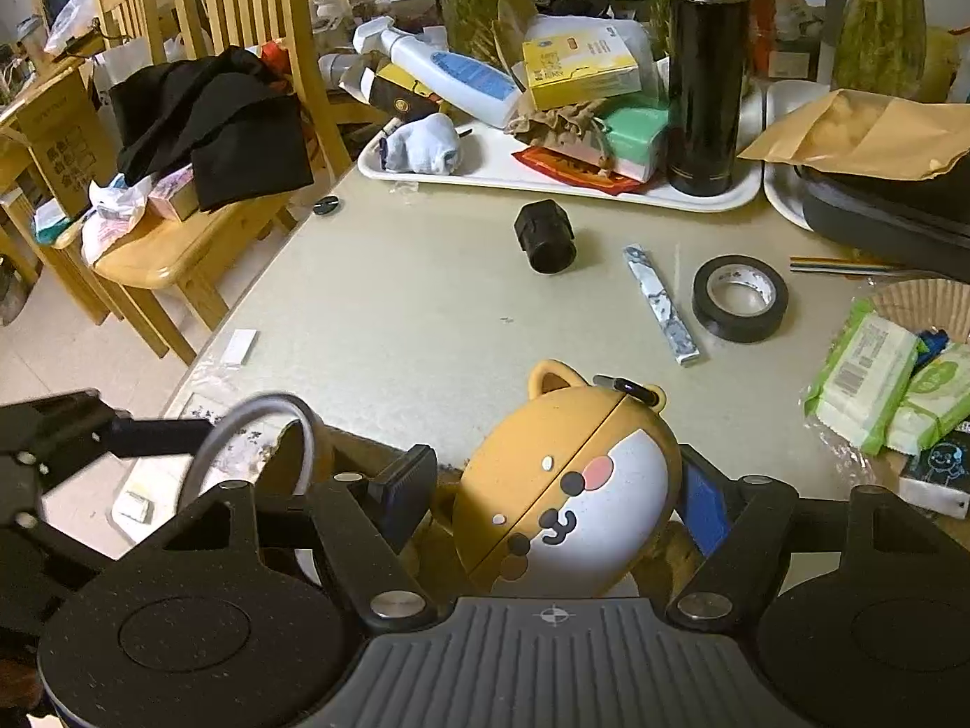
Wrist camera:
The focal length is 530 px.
Drag the black tape roll at (739, 296) horizontally toward the nearest side edge of the frame. Which of its sides is at the front, right or left? right
A curtain is raised over the photo from its bottom edge. Which of the black flask at (706, 62) or the black cap at (544, 236) gets covered first? the black cap
If this camera image were flipped horizontally twice, which side of the black cap at (544, 236) would the black flask at (706, 62) be on: right or left? right
Would the foil strip at (660, 302) be in the half of this photo touching the neighbouring image if the neighbour went on the right? yes
